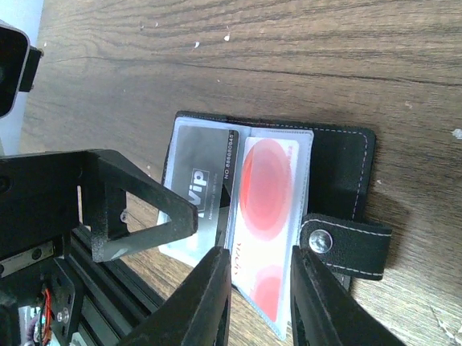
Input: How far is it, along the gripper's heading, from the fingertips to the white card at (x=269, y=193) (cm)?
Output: 6.1cm
